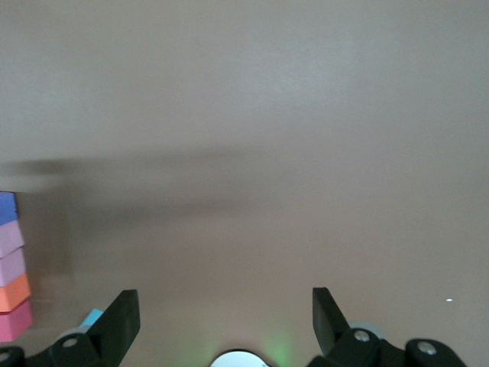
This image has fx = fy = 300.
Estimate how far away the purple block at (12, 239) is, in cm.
64.1
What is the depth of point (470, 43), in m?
0.531
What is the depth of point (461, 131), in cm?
57.3
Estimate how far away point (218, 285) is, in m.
0.676
